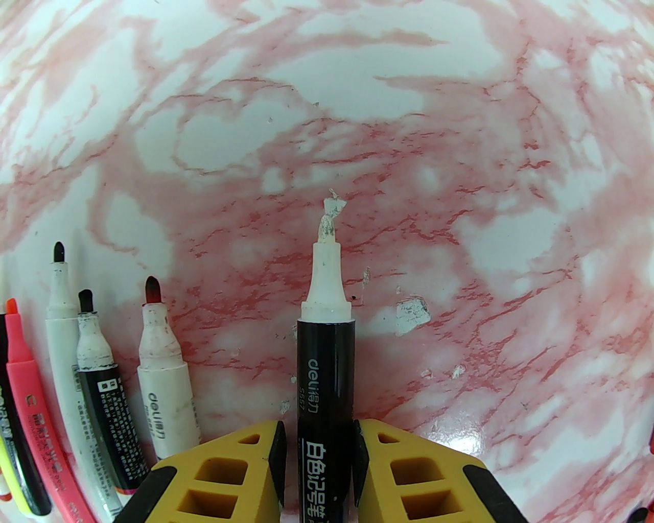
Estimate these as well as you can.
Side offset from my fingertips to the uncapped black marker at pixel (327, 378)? right 0.7 cm
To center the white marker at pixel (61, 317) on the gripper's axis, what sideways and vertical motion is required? left 8.0 cm / up 2.6 cm
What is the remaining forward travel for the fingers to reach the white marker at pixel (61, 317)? 1.3 cm
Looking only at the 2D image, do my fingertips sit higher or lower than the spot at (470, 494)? higher
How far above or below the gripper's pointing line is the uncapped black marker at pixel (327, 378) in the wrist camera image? up 2.1 cm
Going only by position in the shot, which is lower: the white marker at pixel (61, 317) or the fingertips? the fingertips
